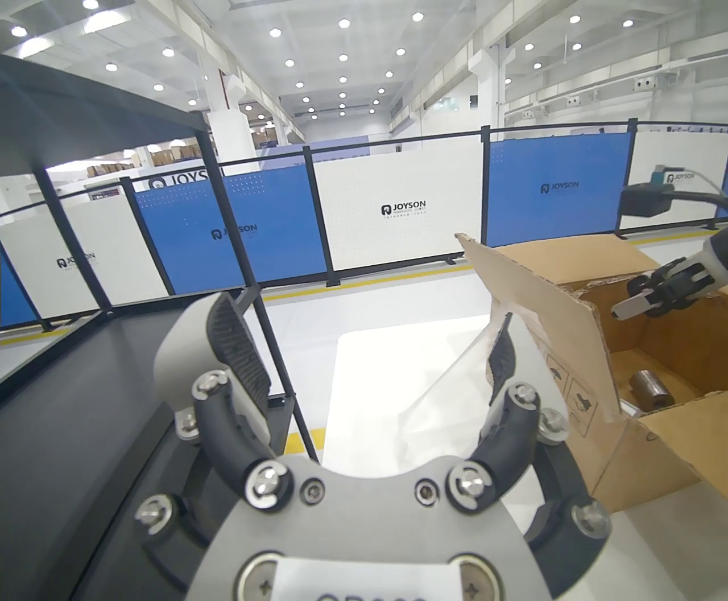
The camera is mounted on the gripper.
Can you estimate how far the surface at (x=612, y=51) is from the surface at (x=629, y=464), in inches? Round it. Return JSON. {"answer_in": 266}
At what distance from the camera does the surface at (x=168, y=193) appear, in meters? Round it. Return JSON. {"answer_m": 2.08}
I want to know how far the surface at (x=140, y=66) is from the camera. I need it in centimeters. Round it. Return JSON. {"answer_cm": 335}
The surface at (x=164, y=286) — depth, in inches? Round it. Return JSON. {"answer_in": 93}
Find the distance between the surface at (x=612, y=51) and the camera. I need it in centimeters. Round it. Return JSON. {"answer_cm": 388}
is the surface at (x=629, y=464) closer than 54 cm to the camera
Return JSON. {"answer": true}
